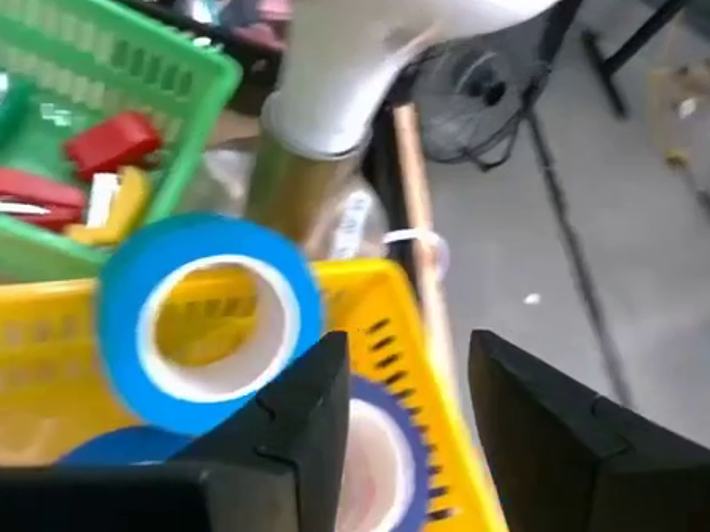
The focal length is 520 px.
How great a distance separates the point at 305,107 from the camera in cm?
16.6

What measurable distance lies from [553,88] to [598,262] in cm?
115.7

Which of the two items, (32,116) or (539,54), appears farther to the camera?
(539,54)

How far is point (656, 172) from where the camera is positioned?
2.717 meters

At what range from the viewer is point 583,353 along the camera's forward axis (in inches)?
67.04

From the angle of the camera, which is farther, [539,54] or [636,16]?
[636,16]

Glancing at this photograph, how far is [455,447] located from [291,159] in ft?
0.365

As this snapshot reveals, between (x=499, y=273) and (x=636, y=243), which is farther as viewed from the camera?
(x=636, y=243)

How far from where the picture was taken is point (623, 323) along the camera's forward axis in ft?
6.173

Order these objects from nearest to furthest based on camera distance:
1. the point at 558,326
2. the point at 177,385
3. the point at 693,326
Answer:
1. the point at 177,385
2. the point at 558,326
3. the point at 693,326

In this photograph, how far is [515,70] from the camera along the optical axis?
2065 mm

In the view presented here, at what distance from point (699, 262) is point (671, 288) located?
0.393m

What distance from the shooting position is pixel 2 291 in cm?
13.5

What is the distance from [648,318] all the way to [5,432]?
7.235 ft

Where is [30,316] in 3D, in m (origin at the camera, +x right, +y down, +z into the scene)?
(-0.089, 0.014, 0.143)

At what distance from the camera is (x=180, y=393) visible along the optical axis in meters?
0.137

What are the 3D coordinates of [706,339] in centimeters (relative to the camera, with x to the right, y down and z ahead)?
(144.5, 30.1, 206.3)

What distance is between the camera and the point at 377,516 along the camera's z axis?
0.482 feet

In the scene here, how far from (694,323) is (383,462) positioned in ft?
7.880

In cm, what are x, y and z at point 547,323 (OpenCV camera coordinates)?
(64.3, 19.1, 170.1)

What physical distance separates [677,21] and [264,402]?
530.1cm

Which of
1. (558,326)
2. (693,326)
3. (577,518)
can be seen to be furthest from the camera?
(693,326)

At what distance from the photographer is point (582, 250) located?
6.617ft
